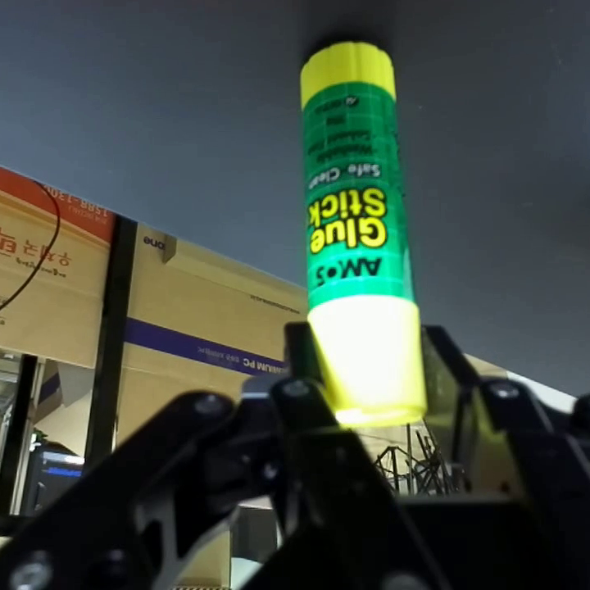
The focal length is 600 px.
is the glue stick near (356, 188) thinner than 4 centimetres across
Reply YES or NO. YES
